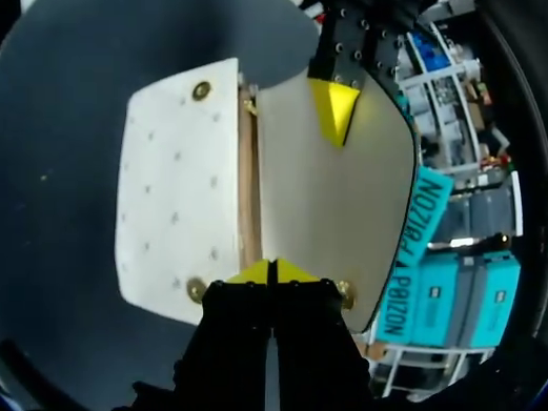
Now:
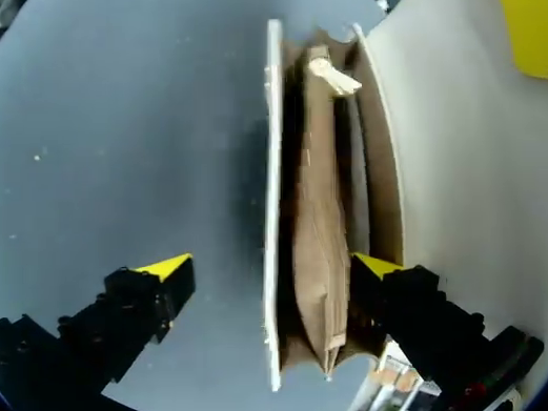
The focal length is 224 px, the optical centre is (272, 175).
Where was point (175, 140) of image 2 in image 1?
hidden
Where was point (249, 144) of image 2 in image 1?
hidden
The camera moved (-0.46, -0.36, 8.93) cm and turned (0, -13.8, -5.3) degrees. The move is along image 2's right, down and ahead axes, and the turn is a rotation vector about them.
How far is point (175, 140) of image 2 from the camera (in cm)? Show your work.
Match in image 1: hidden, so can't triangulate
Depth ≈ 17.7 cm
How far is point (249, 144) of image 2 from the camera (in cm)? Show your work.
Match in image 1: hidden, so can't triangulate
Depth ≈ 21.3 cm
